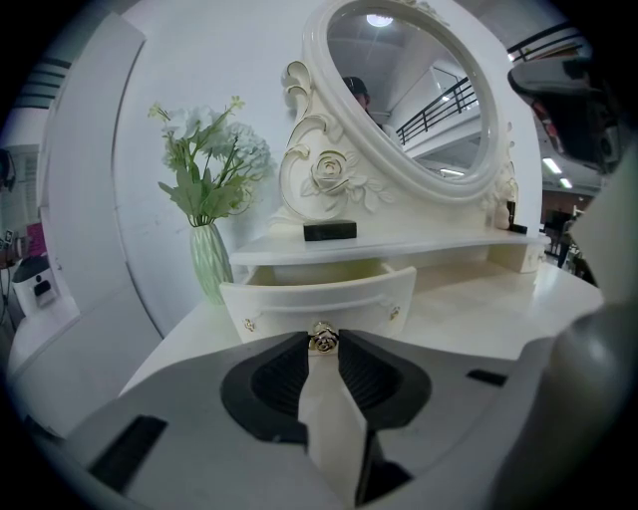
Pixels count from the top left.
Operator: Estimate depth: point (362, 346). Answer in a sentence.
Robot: Point (362, 346) appears at a camera distance of 7.9 cm.
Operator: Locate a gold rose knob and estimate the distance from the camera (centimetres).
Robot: (321, 340), 10.2 cm
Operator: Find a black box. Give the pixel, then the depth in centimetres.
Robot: (329, 232), 17.0 cm
